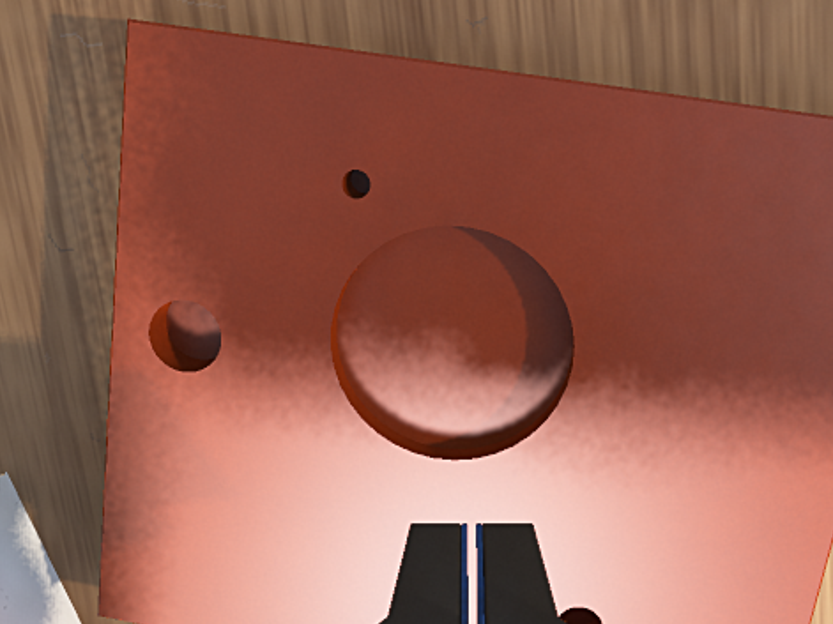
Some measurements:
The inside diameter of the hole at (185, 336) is 1.3 centimetres.
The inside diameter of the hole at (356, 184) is 0.5 centimetres.
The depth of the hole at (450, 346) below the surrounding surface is 0.5 centimetres.
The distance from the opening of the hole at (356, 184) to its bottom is 0.7 centimetres.
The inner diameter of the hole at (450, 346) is 4.1 centimetres.
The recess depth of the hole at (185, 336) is 0.7 centimetres.
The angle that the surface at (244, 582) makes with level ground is 0°.
